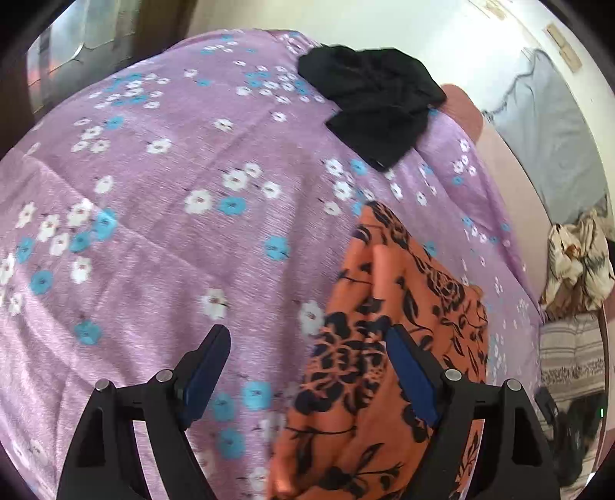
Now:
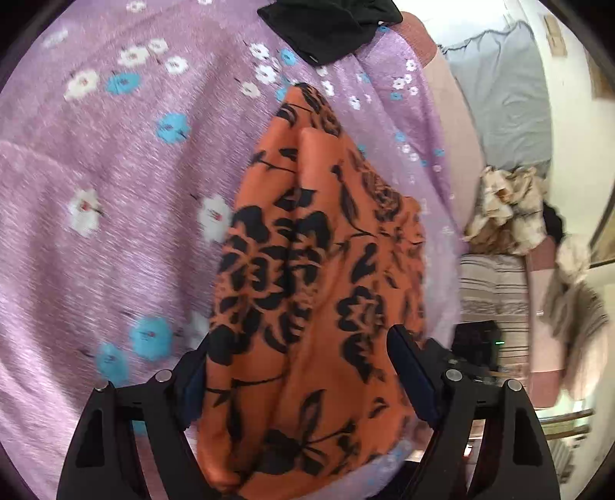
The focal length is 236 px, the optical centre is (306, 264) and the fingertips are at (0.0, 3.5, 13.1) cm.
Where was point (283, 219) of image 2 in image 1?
[361, 321]
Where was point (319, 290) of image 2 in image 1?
[384, 370]
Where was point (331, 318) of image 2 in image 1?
[394, 390]
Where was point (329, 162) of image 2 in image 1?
[394, 274]
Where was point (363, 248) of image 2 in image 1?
[420, 340]
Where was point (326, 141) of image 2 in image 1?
[392, 256]
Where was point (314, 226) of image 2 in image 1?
[381, 327]
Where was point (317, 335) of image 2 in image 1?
[382, 403]
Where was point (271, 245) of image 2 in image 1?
[351, 339]
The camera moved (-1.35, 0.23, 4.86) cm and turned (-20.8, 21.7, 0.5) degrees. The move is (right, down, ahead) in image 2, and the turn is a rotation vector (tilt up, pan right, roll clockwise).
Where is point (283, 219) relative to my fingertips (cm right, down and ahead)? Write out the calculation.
Match in image 1: (361, 321)
Lens distortion: too large to triangulate
Estimated depth ≈ 12.0 cm
Right of the camera = (x − centre x) × depth / focal length = (283 − 306) × 12.0 / 236 = -1.2 cm
Down from the camera = (y − centre y) × depth / focal length = (219 − 264) × 12.0 / 236 = -2.3 cm
From the fingertips = (right, down, depth) − fingertips = (-1.2, -2.3, 12.0) − (0.0, 3.5, 13.1) = (-1.2, -5.8, -1.1) cm
Would closing now pinch that exact spot? no
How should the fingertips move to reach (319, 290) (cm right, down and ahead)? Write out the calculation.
Match in image 1: (384, 370)
Lens distortion: too large to triangulate
Estimated depth ≈ 11.7 cm
Right of the camera = (x − centre x) × depth / focal length = (319 − 306) × 11.7 / 236 = 0.6 cm
Down from the camera = (y − centre y) × depth / focal length = (290 − 264) × 11.7 / 236 = 1.3 cm
From the fingertips = (right, down, depth) − fingertips = (0.6, 1.3, 11.7) − (0.0, 3.5, 13.1) = (0.6, -2.2, -1.4) cm
Would closing now pinch that exact spot? no
